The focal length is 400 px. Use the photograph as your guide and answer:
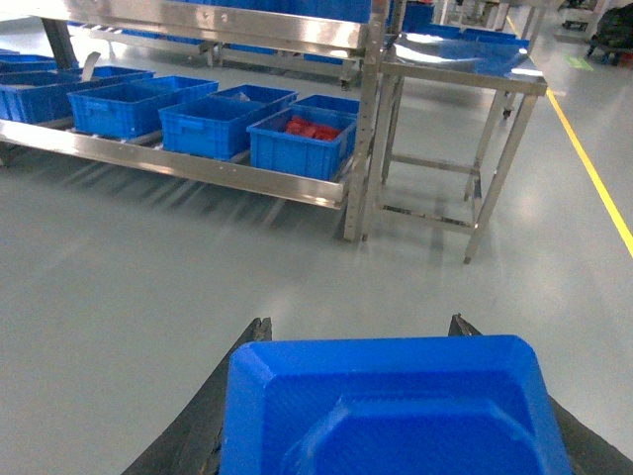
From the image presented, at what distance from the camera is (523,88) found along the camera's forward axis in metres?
1.279

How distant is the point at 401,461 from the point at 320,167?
4.869 ft

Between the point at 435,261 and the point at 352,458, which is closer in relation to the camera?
the point at 352,458

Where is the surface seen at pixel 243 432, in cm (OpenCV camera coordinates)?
(-1.4, 3.1, 6.6)

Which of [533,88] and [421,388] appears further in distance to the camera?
[533,88]

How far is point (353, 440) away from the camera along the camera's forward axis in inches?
2.38

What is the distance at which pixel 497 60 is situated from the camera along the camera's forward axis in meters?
1.499

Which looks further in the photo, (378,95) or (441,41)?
(441,41)

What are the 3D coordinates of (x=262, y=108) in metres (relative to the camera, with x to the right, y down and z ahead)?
(-0.290, -0.645, 1.843)

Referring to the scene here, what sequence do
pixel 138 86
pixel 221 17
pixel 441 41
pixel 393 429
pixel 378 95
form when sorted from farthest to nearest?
pixel 138 86 → pixel 441 41 → pixel 378 95 → pixel 221 17 → pixel 393 429

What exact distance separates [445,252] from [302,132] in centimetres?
84.8

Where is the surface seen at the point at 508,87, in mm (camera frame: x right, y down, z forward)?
(597, -522, 1291)

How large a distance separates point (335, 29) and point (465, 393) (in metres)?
1.302

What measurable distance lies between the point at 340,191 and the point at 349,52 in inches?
19.18

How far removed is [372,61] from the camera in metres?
1.322

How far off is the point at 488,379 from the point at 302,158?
1.491 metres

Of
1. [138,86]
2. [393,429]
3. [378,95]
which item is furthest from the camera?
[138,86]

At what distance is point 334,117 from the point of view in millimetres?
1847

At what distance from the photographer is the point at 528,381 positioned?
63 millimetres

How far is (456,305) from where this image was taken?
155.1 centimetres

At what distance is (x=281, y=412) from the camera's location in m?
0.065

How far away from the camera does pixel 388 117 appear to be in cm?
146.8

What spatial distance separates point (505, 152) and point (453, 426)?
60.98 inches
